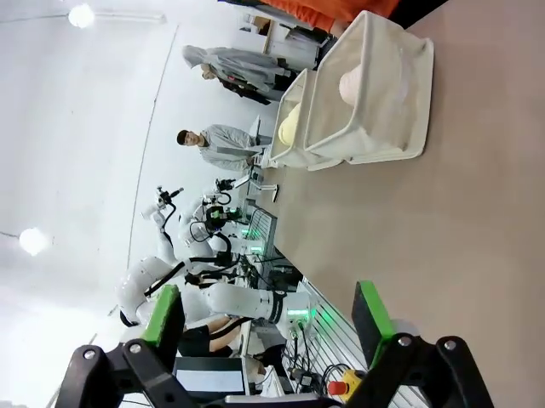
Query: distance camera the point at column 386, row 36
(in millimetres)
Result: 403 millimeters.
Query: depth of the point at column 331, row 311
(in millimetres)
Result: 953 millimeters.
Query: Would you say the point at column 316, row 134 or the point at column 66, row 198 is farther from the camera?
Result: The point at column 66, row 198.
